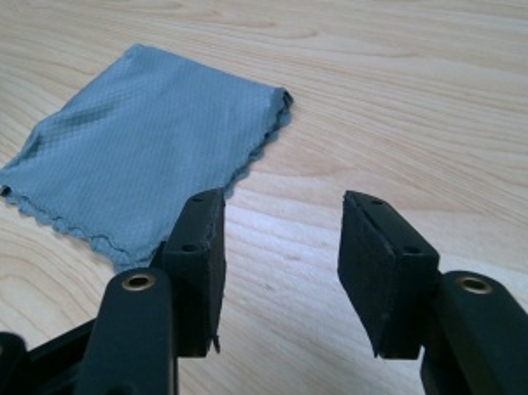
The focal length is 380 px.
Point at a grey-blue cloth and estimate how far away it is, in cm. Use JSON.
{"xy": [156, 137], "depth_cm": 21.0}
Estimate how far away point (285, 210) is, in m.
0.170
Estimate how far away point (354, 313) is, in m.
0.139
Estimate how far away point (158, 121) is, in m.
0.217
